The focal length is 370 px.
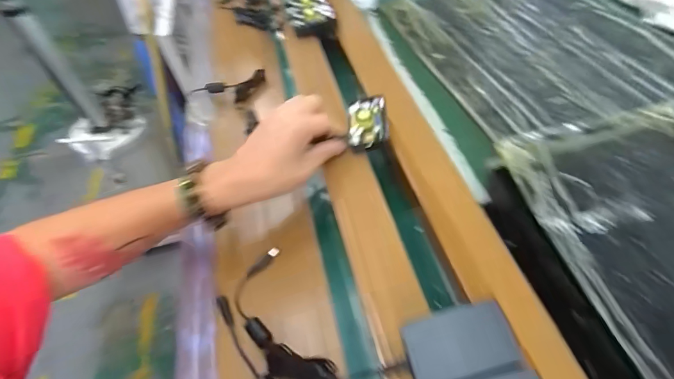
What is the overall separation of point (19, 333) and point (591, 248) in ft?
1.452

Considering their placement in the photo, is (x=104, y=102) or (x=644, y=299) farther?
(x=104, y=102)

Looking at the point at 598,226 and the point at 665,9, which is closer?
the point at 598,226

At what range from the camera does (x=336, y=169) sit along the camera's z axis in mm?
385

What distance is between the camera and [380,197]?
1.151ft

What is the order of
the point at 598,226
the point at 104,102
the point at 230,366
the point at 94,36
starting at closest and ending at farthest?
the point at 598,226 → the point at 230,366 → the point at 104,102 → the point at 94,36

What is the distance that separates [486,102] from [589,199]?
255 millimetres

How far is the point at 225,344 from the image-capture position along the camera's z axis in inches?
13.23

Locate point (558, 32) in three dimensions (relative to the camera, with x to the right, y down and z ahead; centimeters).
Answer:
(37.0, -26.2, 58.4)

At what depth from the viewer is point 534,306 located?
30.8cm

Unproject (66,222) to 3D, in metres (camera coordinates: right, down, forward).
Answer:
(-0.239, 0.029, 0.336)

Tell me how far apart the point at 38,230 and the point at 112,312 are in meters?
0.980

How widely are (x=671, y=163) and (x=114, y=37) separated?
2580 millimetres

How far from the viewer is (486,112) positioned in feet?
1.633

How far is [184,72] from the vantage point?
81.8 centimetres

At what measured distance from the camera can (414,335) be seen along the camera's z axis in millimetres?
249

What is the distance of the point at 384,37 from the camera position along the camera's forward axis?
2.068 ft

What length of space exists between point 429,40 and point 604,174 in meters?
0.405

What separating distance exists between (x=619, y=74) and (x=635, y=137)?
254 mm

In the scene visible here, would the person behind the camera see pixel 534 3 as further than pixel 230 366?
Yes

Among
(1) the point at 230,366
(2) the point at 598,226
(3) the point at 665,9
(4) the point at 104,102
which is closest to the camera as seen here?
(2) the point at 598,226

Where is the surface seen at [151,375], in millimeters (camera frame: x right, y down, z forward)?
(-526, 529, 1083)

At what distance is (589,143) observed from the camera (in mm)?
328
